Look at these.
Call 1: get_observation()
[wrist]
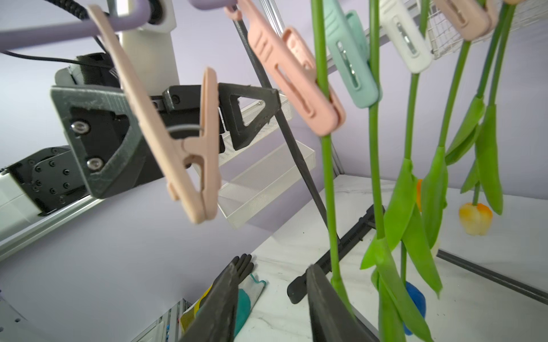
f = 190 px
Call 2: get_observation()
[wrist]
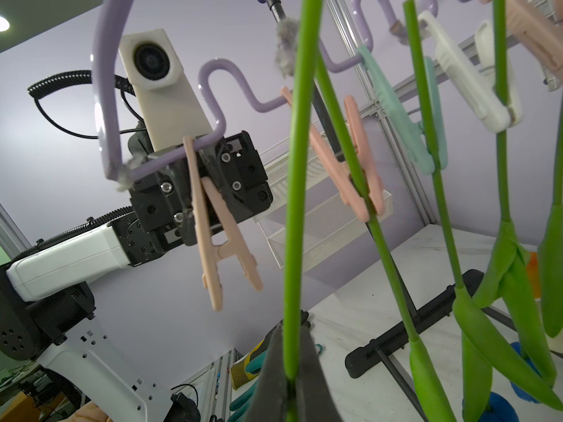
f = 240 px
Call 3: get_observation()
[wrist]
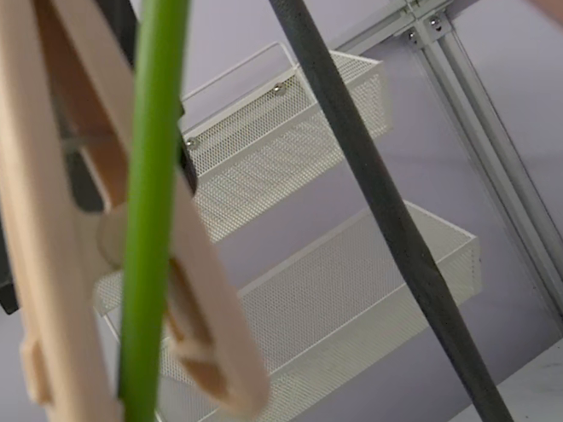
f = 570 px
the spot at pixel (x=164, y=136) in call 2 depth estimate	180mm.
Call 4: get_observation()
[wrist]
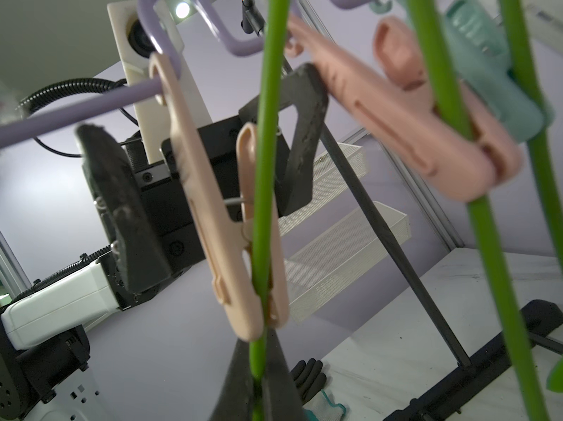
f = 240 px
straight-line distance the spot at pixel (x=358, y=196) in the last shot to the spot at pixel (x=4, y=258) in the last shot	823mm.
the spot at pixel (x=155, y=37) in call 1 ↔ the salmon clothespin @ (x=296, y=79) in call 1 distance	148mm.
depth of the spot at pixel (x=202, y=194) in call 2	114mm.
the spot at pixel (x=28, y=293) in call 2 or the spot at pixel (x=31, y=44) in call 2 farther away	The spot at pixel (x=31, y=44) in call 2.
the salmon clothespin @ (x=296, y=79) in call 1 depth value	85mm.
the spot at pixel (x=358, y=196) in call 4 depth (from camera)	362mm.
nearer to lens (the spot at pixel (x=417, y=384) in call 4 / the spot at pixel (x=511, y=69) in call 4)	The spot at pixel (x=511, y=69) in call 4.
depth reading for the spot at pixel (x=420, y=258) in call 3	380mm.
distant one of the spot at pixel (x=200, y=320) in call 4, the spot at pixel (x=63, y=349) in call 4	The spot at pixel (x=200, y=320) in call 4.
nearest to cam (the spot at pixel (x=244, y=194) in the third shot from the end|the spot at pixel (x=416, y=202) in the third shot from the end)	The spot at pixel (x=244, y=194) in the third shot from the end.
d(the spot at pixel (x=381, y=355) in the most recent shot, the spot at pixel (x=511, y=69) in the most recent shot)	568mm.
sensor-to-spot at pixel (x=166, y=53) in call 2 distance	165mm.
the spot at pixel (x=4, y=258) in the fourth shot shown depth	514mm.
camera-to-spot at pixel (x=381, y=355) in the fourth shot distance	521mm.
